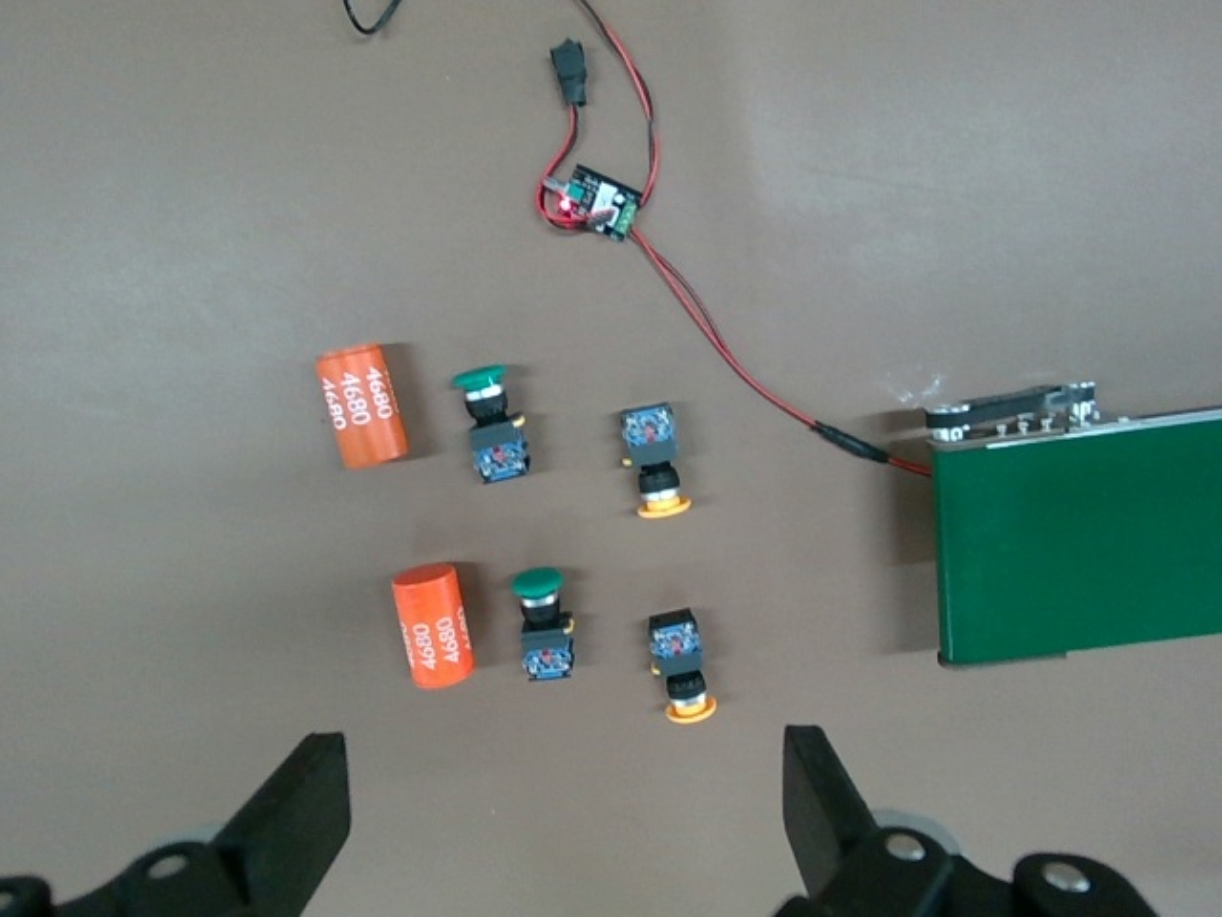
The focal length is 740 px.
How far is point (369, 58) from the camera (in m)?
0.488
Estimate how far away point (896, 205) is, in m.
0.504
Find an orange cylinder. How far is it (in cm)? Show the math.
Position in the image: (354, 377)
Endpoints: (345, 347), (378, 463)
Span in the image = √((378 − 345)² + (463 − 347)²) = 121 px
Real span ≈ 8.0 cm
Distance = focal length × real span / span in the image = 740 × 8.0 / 121 = 48.9 cm
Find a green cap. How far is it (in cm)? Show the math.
Position in the image: (531, 583)
Endpoints: (512, 583), (562, 583)
Span in the image = 562 − 512 = 50 px
Real span ≈ 3.7 cm
Distance = focal length × real span / span in the image = 740 × 3.7 / 50 = 54.8 cm
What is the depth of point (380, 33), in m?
0.485
